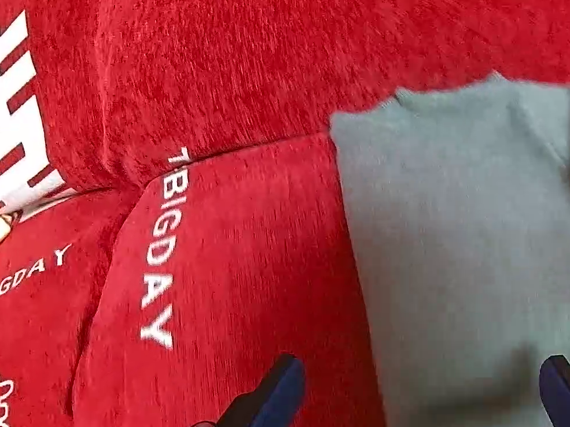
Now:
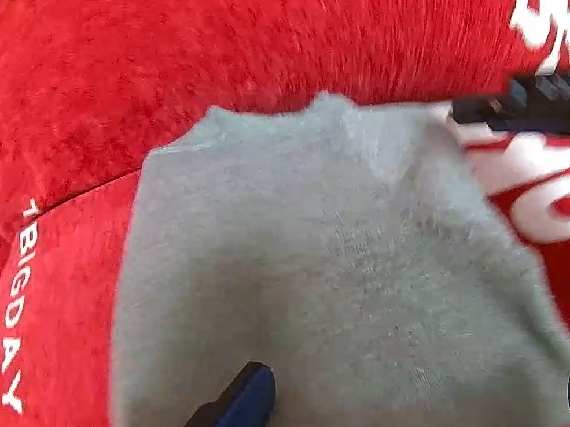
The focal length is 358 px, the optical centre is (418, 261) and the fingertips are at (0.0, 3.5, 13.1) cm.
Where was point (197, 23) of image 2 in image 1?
[400, 14]
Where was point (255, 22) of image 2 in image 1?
[452, 24]
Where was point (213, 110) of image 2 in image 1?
[401, 93]
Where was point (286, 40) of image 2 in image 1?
[477, 45]
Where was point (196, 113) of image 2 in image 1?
[383, 93]
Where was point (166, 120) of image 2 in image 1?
[353, 94]
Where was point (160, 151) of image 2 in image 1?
[344, 122]
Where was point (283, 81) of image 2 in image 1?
[468, 80]
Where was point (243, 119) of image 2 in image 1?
[428, 101]
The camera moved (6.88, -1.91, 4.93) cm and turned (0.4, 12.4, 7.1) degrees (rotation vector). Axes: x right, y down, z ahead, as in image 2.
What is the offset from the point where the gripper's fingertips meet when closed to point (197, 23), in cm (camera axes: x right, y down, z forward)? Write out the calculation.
Match in image 1: (400, 14)
Lens distortion: too large to triangulate
Depth ~ 17.2 cm
Right of the camera ~ -15.5 cm
Down from the camera ~ -16.7 cm
From the fingertips = (right, down, depth) - fingertips = (-15.5, -16.7, 17.2) - (0.0, 3.5, 13.1) = (-15.5, -20.2, 4.1) cm
Between the fingers? no
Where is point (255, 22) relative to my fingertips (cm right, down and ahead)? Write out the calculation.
Match in image 1: (452, 24)
Lens distortion: too large to triangulate
Depth ~ 19.4 cm
Right of the camera ~ -11.7 cm
Down from the camera ~ -17.2 cm
From the fingertips = (right, down, depth) - fingertips = (-11.7, -17.2, 19.4) - (0.0, 3.5, 13.1) = (-11.7, -20.7, 6.3) cm
Between the fingers? no
